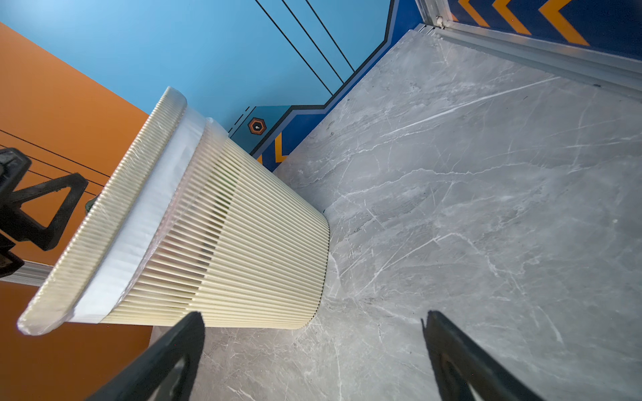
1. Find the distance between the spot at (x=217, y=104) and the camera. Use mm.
528
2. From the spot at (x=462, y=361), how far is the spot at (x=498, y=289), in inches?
8.4
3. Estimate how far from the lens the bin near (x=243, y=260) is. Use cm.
26.0
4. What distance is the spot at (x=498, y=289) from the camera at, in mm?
226
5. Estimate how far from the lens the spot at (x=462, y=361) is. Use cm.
7.0
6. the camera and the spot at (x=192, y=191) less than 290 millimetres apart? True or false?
True
